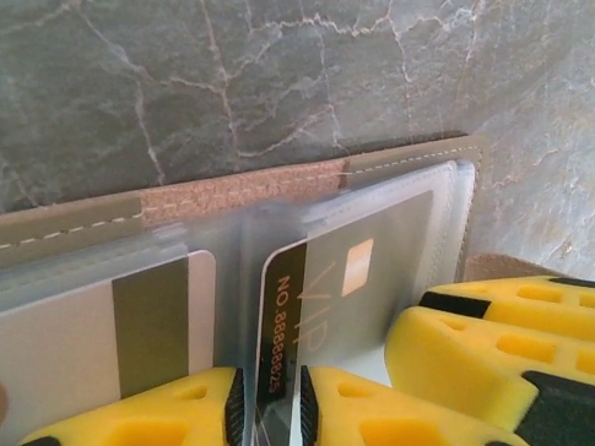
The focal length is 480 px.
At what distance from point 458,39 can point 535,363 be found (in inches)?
2.84

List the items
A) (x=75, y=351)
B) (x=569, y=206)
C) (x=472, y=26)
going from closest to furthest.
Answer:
(x=75, y=351) < (x=472, y=26) < (x=569, y=206)

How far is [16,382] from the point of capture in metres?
0.060

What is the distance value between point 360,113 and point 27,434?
80 millimetres

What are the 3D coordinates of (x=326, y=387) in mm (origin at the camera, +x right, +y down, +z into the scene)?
(5, 27, 80)

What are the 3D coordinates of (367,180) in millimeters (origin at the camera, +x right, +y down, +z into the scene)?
(15, -9, 107)

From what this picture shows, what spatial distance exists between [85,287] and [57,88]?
26mm

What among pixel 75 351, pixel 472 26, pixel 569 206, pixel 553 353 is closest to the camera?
pixel 75 351

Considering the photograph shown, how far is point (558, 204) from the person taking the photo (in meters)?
0.203

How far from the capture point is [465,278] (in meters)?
0.154

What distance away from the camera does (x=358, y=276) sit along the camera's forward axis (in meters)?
0.102

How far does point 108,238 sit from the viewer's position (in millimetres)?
69

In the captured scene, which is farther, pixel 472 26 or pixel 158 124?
pixel 472 26

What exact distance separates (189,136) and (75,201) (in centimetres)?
2.0

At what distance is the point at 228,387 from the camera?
0.080m

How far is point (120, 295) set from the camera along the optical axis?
0.067m

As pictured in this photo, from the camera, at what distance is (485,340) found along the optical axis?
98 mm

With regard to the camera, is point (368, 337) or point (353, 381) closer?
point (353, 381)

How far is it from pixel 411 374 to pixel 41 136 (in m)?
0.087

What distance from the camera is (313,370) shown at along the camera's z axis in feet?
0.288

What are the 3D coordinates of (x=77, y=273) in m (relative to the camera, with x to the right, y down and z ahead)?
(-0.030, 0.007, 0.064)
